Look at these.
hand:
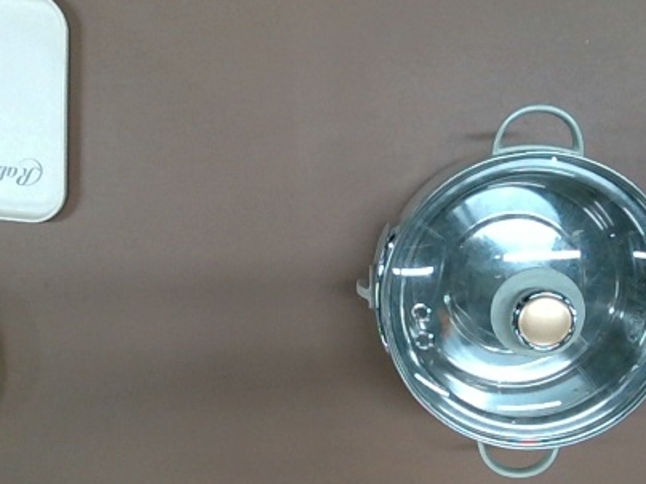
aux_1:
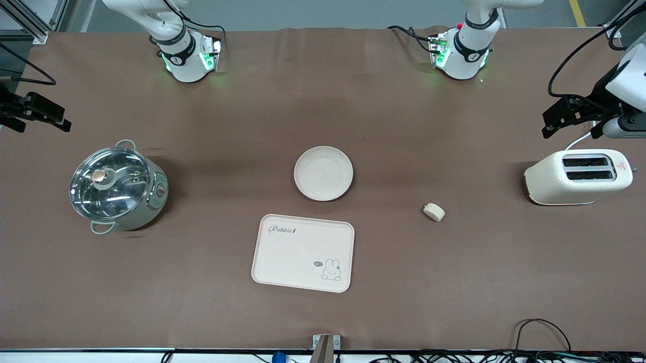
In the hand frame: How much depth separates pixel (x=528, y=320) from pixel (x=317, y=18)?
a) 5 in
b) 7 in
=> b
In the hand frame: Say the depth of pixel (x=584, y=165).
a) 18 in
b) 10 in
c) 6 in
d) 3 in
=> a
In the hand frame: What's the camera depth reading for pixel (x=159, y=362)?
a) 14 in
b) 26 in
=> b
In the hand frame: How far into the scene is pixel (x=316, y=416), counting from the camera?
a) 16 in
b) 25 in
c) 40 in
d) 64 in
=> b
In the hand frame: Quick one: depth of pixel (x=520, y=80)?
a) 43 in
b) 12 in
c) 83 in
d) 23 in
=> d
